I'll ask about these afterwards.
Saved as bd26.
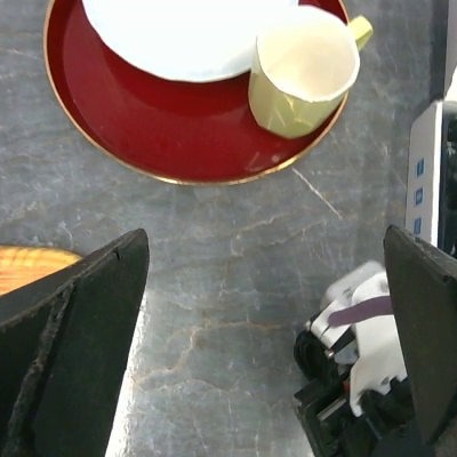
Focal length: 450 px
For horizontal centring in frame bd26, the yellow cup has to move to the left.
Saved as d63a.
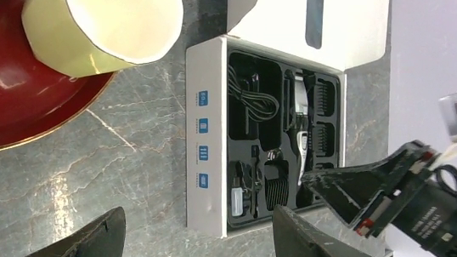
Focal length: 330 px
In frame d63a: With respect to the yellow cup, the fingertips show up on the right side of the frame.
